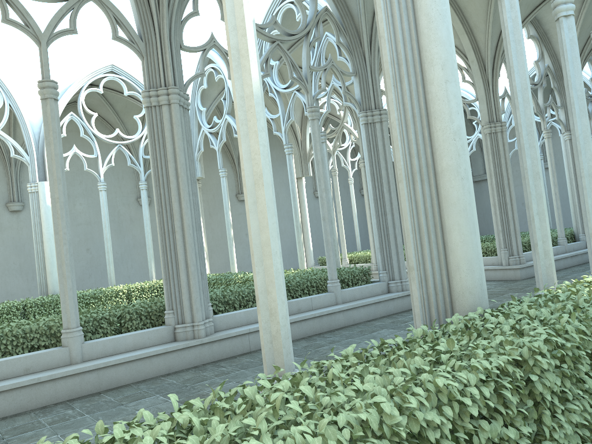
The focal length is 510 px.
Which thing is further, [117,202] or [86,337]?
[117,202]

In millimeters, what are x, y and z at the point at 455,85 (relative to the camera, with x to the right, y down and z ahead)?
(1208, -1029, 3876)

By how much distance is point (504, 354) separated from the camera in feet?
8.57

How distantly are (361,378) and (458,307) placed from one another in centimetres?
140

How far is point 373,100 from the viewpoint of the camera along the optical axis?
1049cm

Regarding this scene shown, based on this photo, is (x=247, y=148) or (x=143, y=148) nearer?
(x=247, y=148)

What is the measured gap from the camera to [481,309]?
3.53 m

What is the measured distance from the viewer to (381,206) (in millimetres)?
10383

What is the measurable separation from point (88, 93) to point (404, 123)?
17128mm

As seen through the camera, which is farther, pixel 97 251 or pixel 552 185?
pixel 97 251

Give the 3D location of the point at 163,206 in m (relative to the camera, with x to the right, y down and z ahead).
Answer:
(-1.94, -0.23, 7.52)

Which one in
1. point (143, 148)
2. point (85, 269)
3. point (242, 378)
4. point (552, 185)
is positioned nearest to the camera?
point (242, 378)

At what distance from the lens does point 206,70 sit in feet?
51.8

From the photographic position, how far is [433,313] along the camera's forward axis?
385 centimetres

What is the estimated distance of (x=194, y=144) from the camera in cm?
1666

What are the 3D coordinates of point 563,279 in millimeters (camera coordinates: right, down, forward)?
(6237, 1342, 11960)

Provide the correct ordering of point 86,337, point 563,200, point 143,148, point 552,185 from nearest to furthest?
point 86,337, point 552,185, point 143,148, point 563,200

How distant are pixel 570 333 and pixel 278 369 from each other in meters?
1.69

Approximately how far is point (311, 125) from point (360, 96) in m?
1.58

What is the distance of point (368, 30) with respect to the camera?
1044 centimetres

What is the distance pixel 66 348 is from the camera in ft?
21.4

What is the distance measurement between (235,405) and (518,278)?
477 inches

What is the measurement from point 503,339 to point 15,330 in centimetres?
606
